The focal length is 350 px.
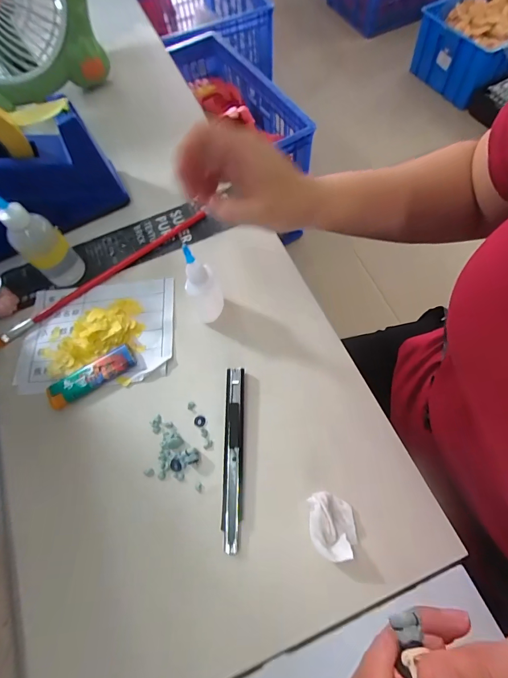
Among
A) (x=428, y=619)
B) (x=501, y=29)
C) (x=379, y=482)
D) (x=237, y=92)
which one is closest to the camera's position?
(x=428, y=619)

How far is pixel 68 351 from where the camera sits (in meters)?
0.317

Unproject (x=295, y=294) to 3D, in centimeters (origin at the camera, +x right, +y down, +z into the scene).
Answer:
(3.8, -4.1, 32.0)

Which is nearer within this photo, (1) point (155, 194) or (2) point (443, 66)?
(1) point (155, 194)

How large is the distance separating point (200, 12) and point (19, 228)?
202.8 cm

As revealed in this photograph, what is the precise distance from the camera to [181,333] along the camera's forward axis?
0.322 metres

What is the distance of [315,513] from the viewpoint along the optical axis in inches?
9.54

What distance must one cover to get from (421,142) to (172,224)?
172.2 cm

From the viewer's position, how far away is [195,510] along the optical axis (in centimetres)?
26.0

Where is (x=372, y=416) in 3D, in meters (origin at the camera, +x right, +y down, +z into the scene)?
(0.094, 0.061, 0.276)

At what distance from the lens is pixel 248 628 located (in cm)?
22.7

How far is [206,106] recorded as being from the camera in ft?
3.742

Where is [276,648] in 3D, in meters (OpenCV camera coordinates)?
(0.014, 0.197, 0.221)

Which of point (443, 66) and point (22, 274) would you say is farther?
point (443, 66)

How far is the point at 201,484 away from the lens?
0.875ft

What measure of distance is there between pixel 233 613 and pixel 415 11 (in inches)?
102.11

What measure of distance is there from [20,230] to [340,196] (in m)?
0.272

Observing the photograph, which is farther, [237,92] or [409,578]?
[237,92]

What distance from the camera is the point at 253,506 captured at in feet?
0.836

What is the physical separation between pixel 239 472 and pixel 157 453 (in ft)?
0.225

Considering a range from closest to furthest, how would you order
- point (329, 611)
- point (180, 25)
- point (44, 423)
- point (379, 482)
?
point (329, 611) < point (379, 482) < point (44, 423) < point (180, 25)

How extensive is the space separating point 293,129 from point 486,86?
42.43 inches

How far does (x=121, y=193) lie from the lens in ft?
1.241
